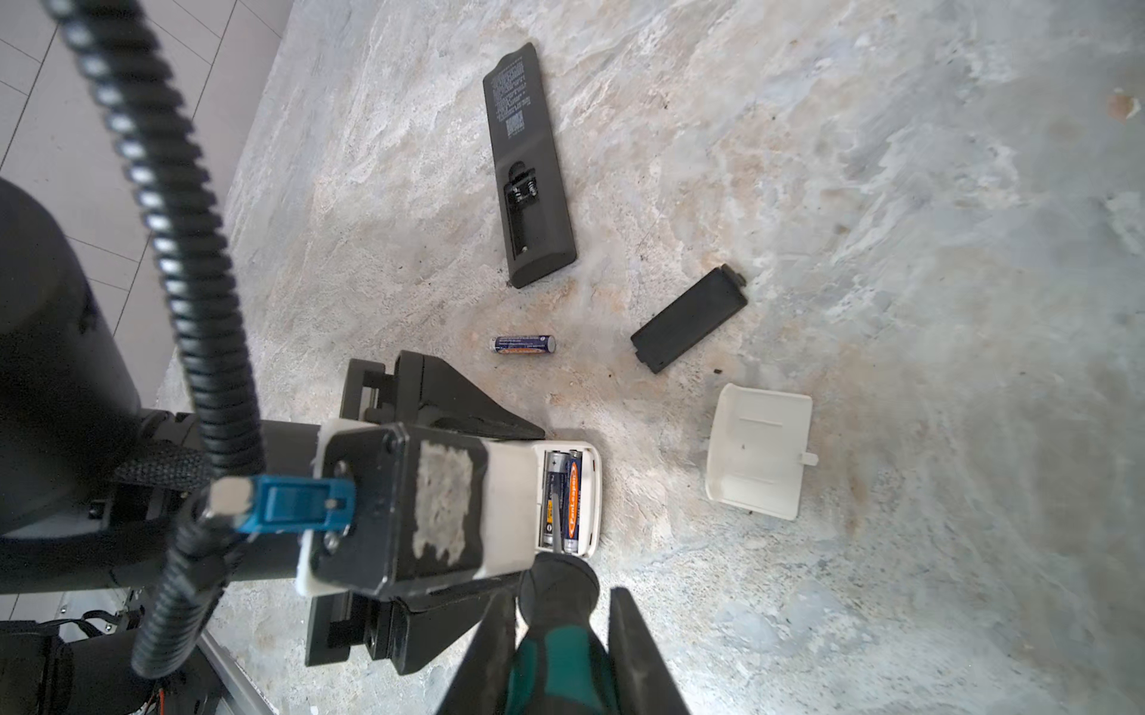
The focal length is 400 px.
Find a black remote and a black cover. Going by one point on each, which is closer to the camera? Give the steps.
Black remote: pixel (526, 167), depth ≈ 25.6 cm
Black cover: pixel (687, 325), depth ≈ 20.0 cm
Comparison: 20.0 < 25.6
Closer: black cover
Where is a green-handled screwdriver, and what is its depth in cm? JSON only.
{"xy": [558, 662], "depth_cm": 6.5}
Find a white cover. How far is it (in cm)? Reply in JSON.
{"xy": [759, 457], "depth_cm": 17.4}
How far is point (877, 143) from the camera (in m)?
0.177
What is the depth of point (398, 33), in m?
0.405
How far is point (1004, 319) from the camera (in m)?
0.146
